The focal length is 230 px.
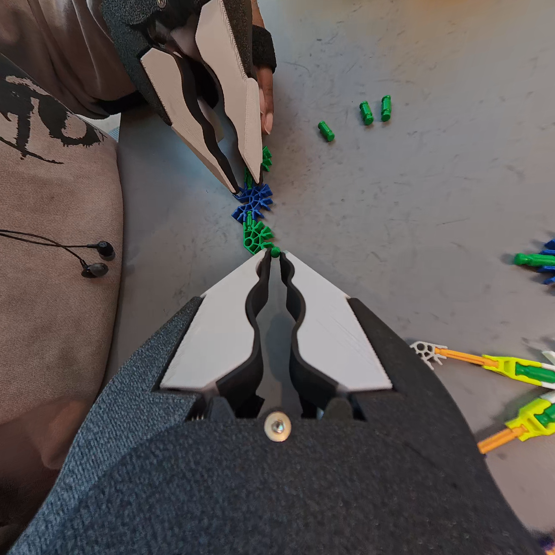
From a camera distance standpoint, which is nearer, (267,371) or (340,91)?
(267,371)

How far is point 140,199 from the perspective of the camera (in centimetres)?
25.5

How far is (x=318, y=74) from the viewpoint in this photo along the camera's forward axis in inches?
8.00

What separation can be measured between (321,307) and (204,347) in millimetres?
46

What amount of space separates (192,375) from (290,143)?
194mm

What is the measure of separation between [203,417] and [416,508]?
0.159 feet

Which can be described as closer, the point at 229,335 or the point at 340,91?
the point at 229,335

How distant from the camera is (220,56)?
0.146 m

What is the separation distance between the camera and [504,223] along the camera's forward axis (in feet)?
0.415

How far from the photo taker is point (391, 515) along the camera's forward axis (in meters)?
0.040

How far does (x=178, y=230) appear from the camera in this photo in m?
0.221

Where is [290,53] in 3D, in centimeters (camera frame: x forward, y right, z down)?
(22.2, 1.2, -21.4)

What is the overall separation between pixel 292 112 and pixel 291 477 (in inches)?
9.52

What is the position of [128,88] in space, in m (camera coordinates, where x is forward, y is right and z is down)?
(0.285, -0.182, -0.231)

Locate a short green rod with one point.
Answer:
(275, 251)

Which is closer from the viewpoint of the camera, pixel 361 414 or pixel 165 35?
pixel 361 414

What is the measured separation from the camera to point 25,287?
18.0 centimetres

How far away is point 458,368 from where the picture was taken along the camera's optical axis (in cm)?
11.9
